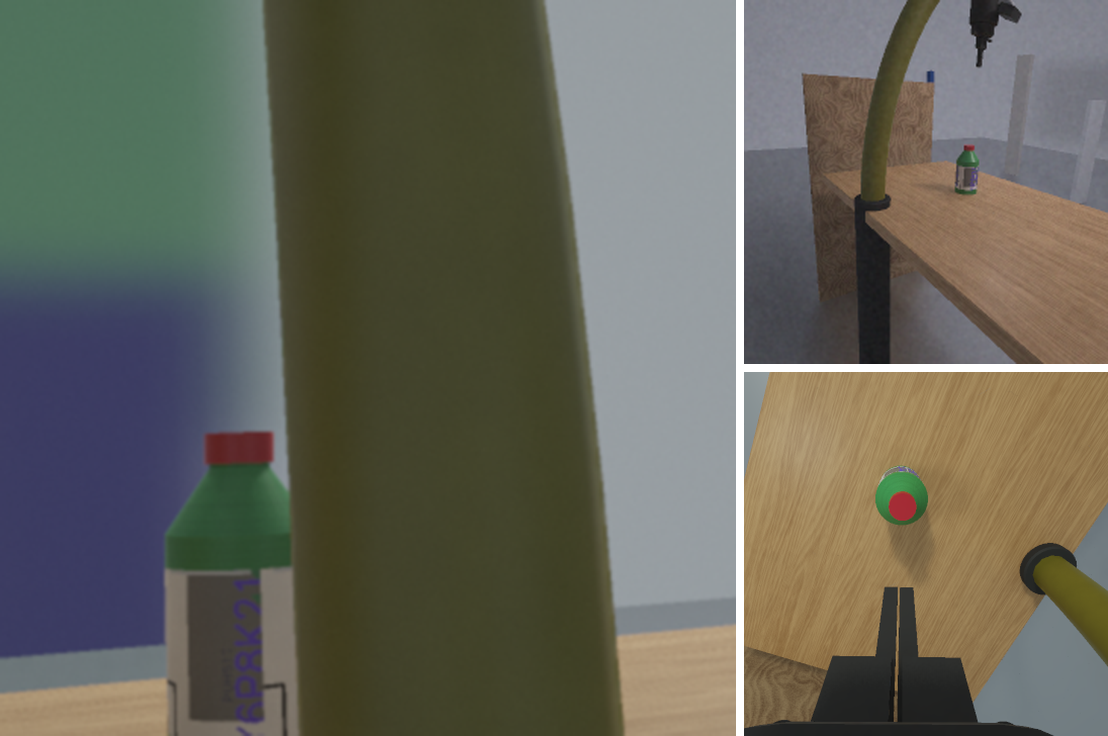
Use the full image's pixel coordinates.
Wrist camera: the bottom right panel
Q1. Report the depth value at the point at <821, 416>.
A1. 39.9 cm

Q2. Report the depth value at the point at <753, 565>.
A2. 46.7 cm

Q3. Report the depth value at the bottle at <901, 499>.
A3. 31.4 cm

